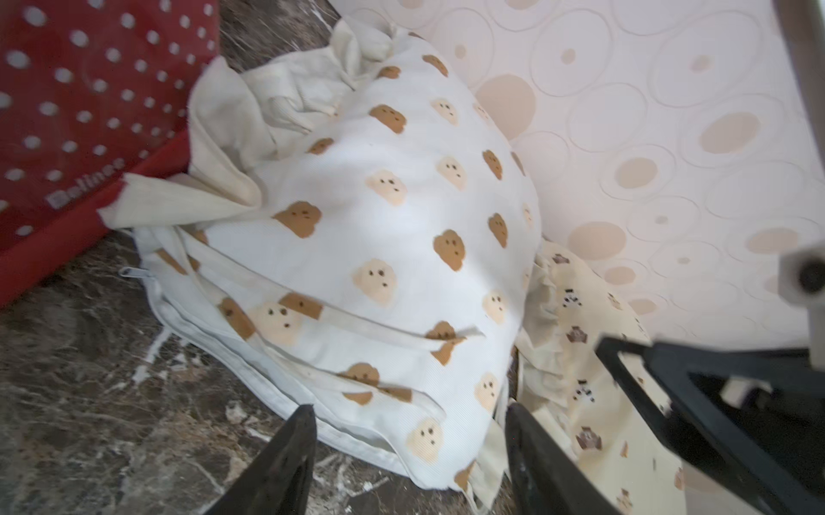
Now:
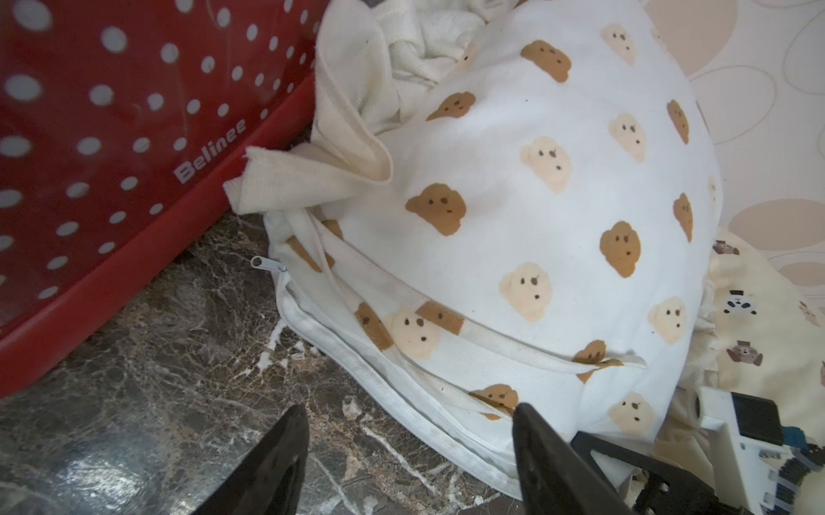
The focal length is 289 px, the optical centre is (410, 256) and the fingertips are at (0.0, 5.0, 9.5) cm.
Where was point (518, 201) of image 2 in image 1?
[364, 213]
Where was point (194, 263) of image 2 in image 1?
[64, 286]
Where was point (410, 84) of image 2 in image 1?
[287, 131]
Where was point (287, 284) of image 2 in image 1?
[162, 293]
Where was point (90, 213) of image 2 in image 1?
out of view
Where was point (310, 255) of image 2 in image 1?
[175, 260]
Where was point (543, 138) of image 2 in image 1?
[384, 171]
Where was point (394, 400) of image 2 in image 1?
[278, 398]
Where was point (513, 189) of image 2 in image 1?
[360, 204]
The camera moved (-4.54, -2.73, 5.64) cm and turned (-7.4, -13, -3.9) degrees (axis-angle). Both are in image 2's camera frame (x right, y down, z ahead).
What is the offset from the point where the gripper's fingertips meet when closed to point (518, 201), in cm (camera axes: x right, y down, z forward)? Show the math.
Same point in image 1: (364, 213)
Lens distortion: small
Corrected for the turn = (364, 213) rotated by (7.4, 13, 3.9) degrees = (434, 173)
Parallax in x = 434 - 518 = -84 px
Pixels from centre = 434 - 410 = 24 px
Depth = (focal length * move right - pixels from centre * move ahead) / parallax = (289 * (-4.54) - 24 * 5.64) / (-84) = (-1312.06 - 135.36) / (-84) = -1447.42 / (-84) = 17.2 cm
Right of the camera: about 6.4 cm
Down from the camera: about -3.0 cm
Offset = (right, down, depth) - fingertips = (6.4, -3.0, 17.2) - (0.0, 5.0, 9.5) = (6.4, -8.0, 7.7) cm
If I closed now, would that point be between the fingertips? no
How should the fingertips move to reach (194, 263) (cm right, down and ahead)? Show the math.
Same point in image 1: (64, 286)
Lens distortion: small
Corrected for the turn = (64, 286) rotated by (7.4, 13, 3.9) degrees = (191, 229)
Parallax in y = 229 - 263 = -34 px
Pixels from centre = 229 - 256 = -27 px
Depth = (focal length * move down - pixels from centre * move ahead) / parallax = (289 * (-2.73) - (-27) * 5.64) / (-34) = (-788.97 - (-152.28)) / (-34) = -636.69 / (-34) = 18.7 cm
Right of the camera = (x - centre x) * depth / focal length = (194 - 410) * 18.7 / 289 = -14.0 cm
Down from the camera = (y - centre y) * depth / focal length = (263 - 256) * 18.7 / 289 = 0.5 cm
Offset = (right, down, depth) - fingertips = (-14.0, 0.5, 18.7) - (0.0, 5.0, 9.5) = (-14.0, -4.5, 9.2) cm
If I closed now, would that point be between the fingertips? no
